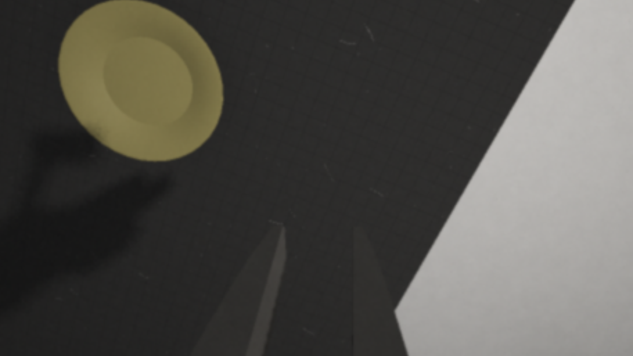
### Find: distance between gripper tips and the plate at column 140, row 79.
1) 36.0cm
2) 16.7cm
1)

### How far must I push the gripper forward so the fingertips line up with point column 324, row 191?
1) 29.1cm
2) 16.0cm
1)

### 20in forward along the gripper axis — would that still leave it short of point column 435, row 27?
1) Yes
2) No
2)

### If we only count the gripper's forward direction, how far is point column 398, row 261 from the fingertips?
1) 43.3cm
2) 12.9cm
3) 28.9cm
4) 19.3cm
3)

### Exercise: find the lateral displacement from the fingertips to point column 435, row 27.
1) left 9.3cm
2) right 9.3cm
2)

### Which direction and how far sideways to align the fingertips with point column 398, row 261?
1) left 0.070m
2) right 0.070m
2)

